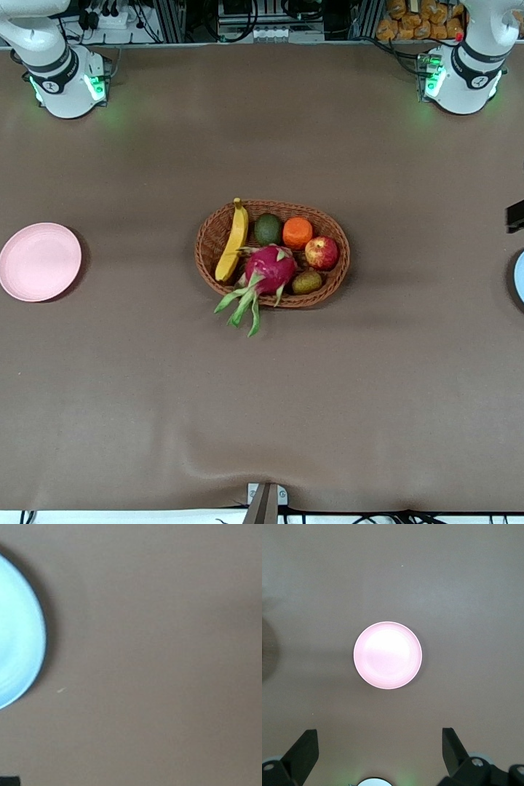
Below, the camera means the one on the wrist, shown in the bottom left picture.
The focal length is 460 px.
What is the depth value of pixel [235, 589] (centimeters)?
Depth: 47.7 cm.
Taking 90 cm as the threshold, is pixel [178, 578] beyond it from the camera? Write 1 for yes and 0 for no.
0
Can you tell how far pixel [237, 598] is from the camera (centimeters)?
48.0 cm, roughly.
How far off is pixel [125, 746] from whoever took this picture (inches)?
The depth is 21.9 in.
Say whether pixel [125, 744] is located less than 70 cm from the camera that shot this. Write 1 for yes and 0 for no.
1
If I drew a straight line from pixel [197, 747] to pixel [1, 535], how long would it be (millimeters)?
About 322 mm apart.
